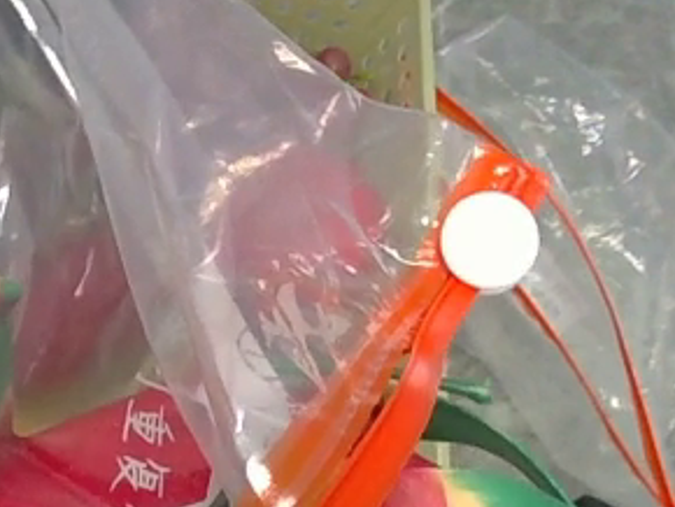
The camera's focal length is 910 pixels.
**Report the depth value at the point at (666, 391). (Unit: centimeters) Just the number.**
52

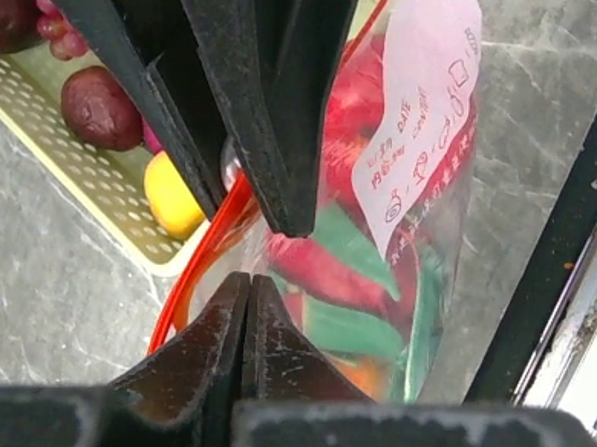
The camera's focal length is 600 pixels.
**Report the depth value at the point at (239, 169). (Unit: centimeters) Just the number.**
13

